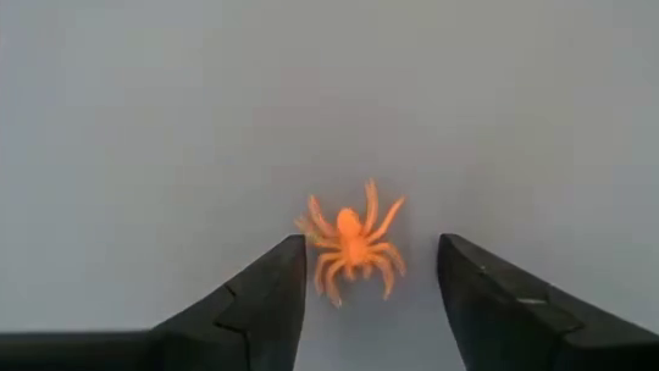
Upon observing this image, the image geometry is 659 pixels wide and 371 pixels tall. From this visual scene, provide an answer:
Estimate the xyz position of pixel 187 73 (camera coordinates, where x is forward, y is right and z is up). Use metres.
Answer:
(0.124, -0.044, 0.035)

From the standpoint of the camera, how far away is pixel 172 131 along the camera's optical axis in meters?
0.123

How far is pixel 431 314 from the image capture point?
0.110m

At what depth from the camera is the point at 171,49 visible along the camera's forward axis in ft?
0.410

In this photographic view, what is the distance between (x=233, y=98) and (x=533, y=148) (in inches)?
3.49

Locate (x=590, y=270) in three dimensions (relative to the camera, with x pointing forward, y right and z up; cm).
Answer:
(10.6, 7.1, -2.3)

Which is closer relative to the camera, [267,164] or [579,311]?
[579,311]

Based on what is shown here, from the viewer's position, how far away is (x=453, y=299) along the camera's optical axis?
97 mm

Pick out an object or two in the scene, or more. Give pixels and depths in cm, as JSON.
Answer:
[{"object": "lone orange spider", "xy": [350, 241], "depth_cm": 11.2}, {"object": "counter", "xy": [535, 105], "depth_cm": 11.0}]

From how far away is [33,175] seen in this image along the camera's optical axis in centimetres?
12.9

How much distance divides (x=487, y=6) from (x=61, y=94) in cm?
13.5

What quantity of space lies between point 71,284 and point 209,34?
89 mm

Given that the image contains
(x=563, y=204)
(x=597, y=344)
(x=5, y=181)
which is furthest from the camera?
(x=5, y=181)

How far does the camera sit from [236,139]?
0.121 meters

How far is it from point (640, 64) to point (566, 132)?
0.027m

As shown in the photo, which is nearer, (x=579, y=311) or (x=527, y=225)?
(x=579, y=311)

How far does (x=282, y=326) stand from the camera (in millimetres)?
73

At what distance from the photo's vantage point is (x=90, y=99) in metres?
0.128
